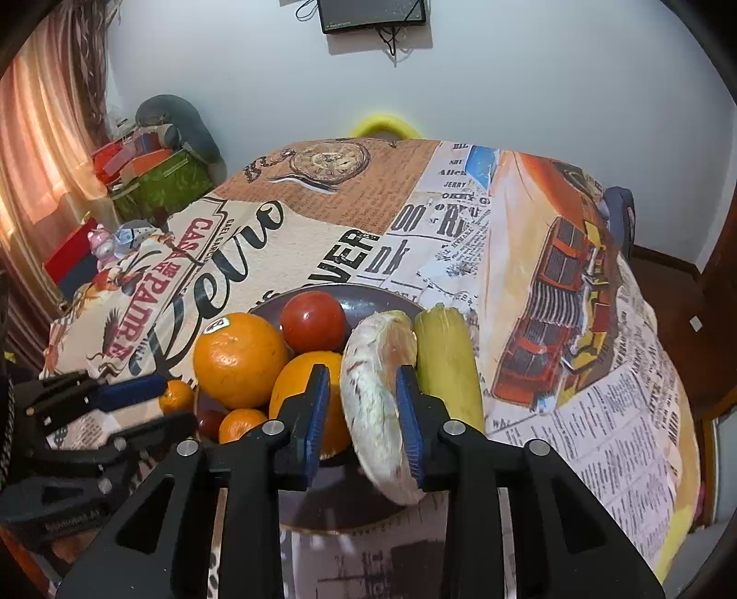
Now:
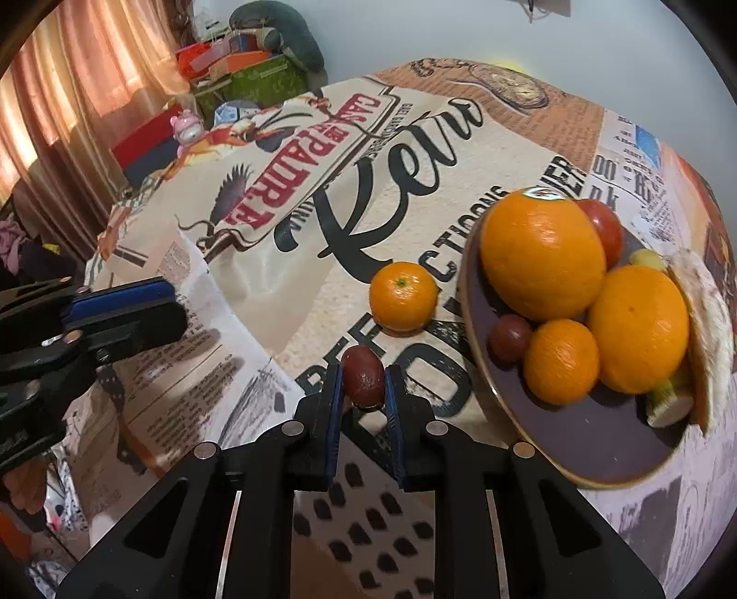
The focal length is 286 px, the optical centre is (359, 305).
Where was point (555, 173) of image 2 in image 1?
[337, 252]
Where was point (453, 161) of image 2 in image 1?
[243, 276]
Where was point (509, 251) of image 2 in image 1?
[198, 372]
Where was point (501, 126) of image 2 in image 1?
[302, 218]
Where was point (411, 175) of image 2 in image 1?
[209, 300]
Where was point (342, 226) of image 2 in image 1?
[163, 352]
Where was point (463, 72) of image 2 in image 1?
[283, 166]
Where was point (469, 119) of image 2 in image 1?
[267, 225]
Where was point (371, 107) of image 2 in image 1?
[204, 230]
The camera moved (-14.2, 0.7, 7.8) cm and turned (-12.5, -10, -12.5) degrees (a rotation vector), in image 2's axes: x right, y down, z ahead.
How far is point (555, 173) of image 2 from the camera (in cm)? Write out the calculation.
Match in image 1: (337, 252)
Lens distortion: too large to triangulate
Estimated depth: about 20.7 cm
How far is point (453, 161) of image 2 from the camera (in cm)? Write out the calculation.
Match in image 1: (243, 276)
Lens distortion: too large to triangulate
Estimated depth: about 22.0 cm
